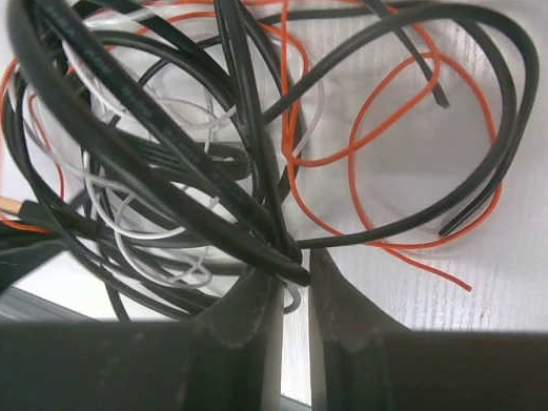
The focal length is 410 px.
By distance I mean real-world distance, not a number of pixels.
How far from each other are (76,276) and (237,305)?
250 mm

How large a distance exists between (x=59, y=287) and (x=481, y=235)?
11.81 inches

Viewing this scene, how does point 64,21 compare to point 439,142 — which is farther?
point 439,142

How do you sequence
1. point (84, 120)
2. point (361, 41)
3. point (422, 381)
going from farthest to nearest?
point (361, 41) → point (84, 120) → point (422, 381)

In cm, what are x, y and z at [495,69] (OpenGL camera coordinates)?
(7.0, 4.3, -12.4)

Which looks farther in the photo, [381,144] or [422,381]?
[381,144]

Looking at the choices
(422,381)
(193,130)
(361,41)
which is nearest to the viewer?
(422,381)

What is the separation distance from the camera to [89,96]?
0.22m

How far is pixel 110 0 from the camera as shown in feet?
0.51

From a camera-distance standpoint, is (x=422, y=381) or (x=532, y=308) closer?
(x=422, y=381)

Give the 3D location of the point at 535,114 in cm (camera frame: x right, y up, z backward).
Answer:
(8.2, 2.9, -12.3)

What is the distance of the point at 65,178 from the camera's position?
0.26 meters

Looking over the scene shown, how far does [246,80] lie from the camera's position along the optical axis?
0.16 meters

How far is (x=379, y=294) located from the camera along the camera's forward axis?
0.18m

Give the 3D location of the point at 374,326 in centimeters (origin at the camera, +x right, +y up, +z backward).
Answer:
(1.9, -2.3, -7.7)

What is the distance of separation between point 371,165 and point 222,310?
0.305 ft

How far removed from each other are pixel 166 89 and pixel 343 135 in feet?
0.29

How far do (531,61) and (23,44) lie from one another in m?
0.13

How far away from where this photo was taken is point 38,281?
13.18 inches

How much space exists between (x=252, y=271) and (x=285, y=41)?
0.09m

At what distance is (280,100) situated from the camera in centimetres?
16.1

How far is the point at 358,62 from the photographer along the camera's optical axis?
14.7 centimetres

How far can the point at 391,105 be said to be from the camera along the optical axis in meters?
0.14
